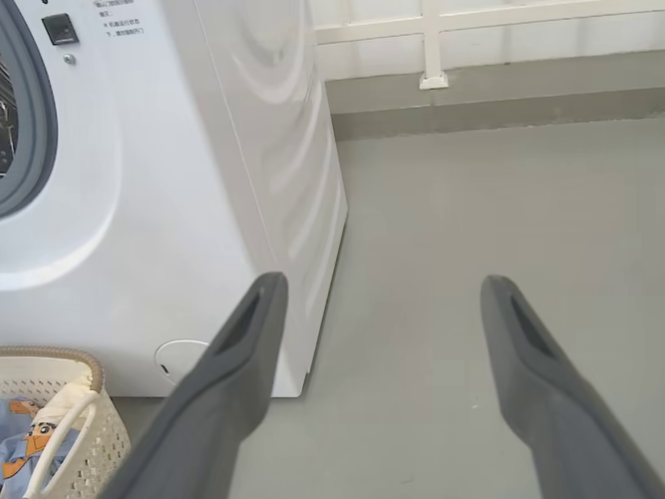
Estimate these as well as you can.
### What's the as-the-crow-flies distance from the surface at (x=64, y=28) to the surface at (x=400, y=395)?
My estimate is 495 millimeters.

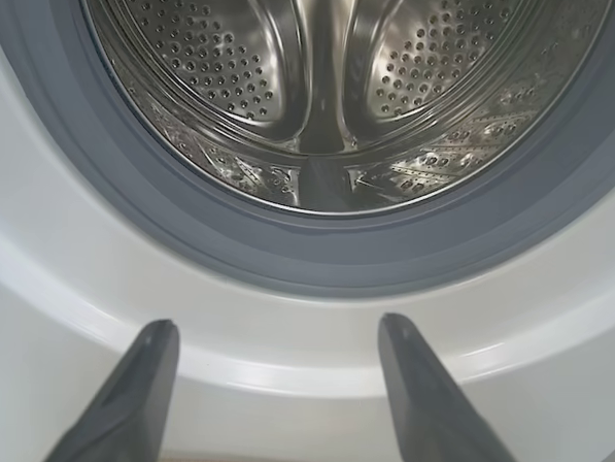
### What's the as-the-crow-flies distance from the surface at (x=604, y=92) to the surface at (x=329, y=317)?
My estimate is 197 millimeters.

